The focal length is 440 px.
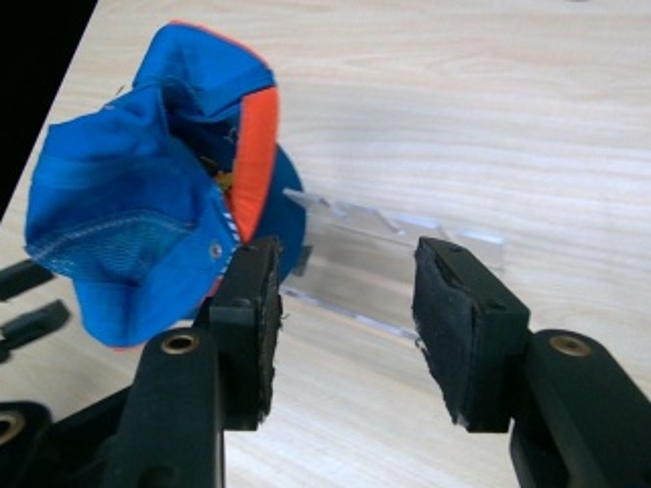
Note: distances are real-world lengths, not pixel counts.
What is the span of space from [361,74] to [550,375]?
1.162ft

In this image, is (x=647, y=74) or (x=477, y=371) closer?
(x=477, y=371)

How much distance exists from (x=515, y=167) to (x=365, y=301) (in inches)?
5.58

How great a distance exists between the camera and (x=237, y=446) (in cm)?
33.7

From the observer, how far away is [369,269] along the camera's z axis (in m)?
0.332

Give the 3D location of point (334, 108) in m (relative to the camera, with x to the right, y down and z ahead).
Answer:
(0.007, -0.116, 0.380)

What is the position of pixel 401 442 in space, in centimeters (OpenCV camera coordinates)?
(5.0, 13.2, 29.6)

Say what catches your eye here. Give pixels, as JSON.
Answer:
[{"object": "cap", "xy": [131, 212]}]

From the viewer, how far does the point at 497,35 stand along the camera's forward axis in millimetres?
343

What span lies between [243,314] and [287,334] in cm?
28.0

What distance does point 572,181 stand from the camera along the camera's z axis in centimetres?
29.7

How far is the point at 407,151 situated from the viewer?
34.5 cm

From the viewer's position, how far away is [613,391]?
0.061 meters

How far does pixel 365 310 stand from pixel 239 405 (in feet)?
0.834

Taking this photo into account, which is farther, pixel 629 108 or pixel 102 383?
pixel 102 383

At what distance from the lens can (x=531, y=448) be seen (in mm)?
68

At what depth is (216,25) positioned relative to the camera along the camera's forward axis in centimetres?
45.9

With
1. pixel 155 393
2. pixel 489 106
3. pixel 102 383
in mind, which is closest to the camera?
pixel 155 393
